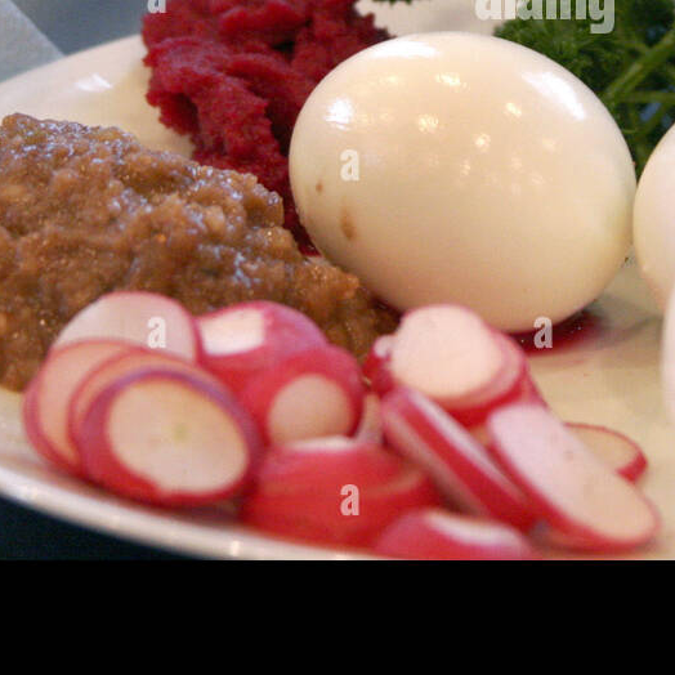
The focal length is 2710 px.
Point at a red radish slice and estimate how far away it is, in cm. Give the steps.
Location: (334, 491)
Edges: (244, 500), (433, 486)
Size in pixels = sqrt((433 - 244)^2 + (500 - 486)^2) = 190 px
True size ≈ 2.5 cm
Depth = focal length * true size / size in pixels = 2710 * 2.5 / 190 = 35.7 cm
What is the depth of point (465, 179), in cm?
41.6
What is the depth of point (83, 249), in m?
0.40
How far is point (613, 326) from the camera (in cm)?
42.5
